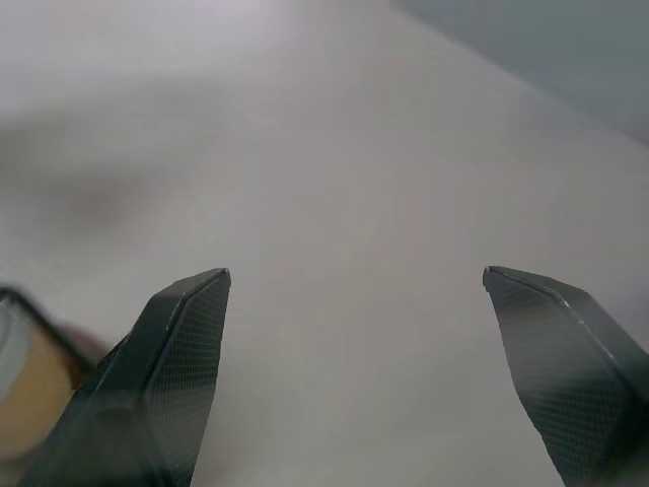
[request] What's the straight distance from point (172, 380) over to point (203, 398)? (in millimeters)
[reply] Roughly 15 millimeters.
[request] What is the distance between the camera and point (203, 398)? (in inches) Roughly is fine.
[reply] Roughly 3 inches.
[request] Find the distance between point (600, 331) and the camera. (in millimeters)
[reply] Roughly 66 millimeters.
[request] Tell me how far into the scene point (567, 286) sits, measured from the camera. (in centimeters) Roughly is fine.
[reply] Roughly 8 centimeters.
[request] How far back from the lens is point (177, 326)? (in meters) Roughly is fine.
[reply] Roughly 0.07 meters.
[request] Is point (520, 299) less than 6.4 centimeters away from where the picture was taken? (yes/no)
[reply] No.
